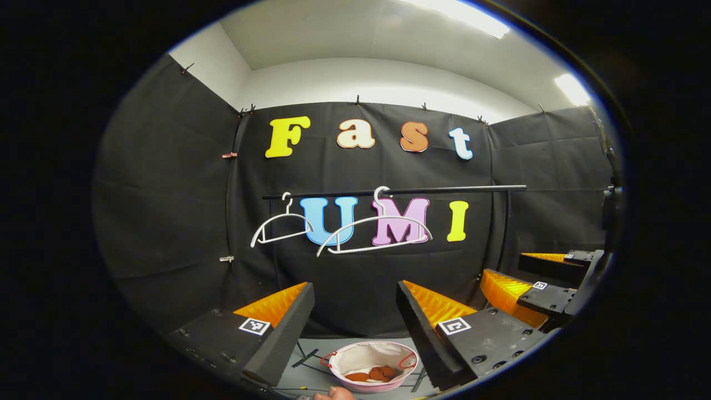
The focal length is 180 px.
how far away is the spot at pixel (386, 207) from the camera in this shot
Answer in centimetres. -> The camera is 104.0 cm from the spot at pixel (386, 207).
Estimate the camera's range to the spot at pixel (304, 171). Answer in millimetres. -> Roughly 1010 mm.
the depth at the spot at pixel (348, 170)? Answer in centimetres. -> Estimated at 103.7 cm.
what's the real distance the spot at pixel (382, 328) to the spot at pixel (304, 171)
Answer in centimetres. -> Best guess: 135.6 cm.
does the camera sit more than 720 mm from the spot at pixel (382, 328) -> yes
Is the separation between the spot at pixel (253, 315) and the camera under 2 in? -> no
